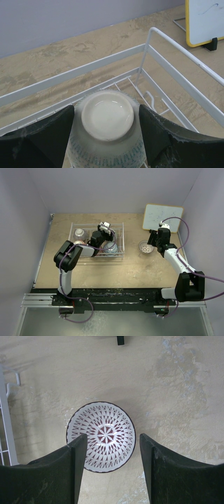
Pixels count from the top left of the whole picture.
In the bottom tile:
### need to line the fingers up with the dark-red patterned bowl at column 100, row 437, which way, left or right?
left

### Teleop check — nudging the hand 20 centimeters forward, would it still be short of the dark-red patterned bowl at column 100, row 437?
no

